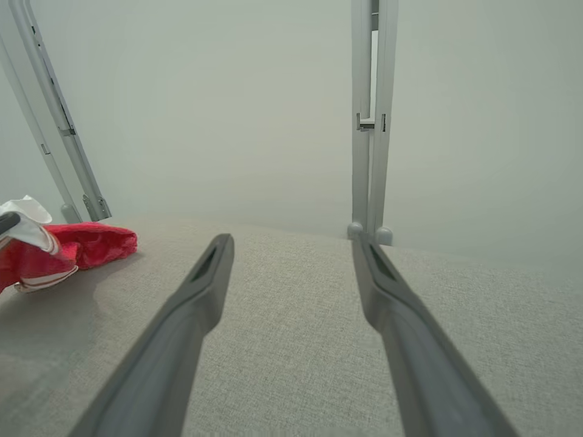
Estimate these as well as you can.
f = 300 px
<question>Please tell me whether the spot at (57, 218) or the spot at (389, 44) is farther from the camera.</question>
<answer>The spot at (57, 218), I'd say.</answer>
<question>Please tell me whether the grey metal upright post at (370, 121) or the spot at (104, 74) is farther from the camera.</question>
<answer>The spot at (104, 74), I'd say.</answer>
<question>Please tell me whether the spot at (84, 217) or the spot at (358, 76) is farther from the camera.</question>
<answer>The spot at (84, 217), I'd say.</answer>
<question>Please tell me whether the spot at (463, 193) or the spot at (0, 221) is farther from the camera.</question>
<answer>The spot at (463, 193), I'd say.</answer>
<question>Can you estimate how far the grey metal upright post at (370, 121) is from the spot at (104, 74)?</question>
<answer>Close to 79.2 cm.</answer>
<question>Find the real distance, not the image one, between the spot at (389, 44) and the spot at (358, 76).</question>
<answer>That's roughly 7.8 cm.</answer>
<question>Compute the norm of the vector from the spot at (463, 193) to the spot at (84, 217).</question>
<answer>Best guess: 123.0 cm.</answer>
